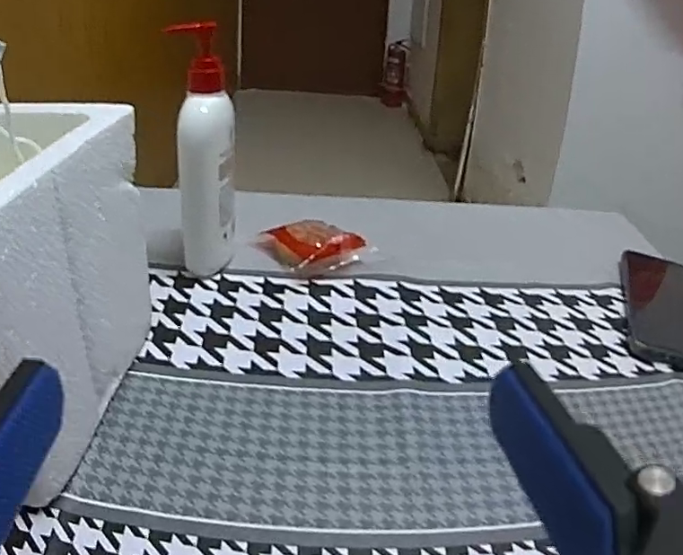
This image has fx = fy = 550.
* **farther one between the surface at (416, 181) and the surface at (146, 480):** the surface at (416, 181)
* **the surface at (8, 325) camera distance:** 188 mm
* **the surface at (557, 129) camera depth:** 1343 mm
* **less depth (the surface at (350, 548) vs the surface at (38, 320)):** the surface at (38, 320)
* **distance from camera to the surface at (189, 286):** 427 mm
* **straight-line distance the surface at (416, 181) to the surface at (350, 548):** 2427 mm
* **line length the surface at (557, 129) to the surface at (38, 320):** 1393 mm
